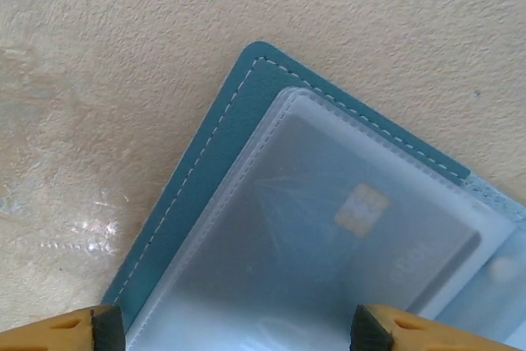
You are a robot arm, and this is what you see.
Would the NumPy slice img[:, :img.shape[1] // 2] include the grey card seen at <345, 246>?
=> no
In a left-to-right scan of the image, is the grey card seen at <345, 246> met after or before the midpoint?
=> after
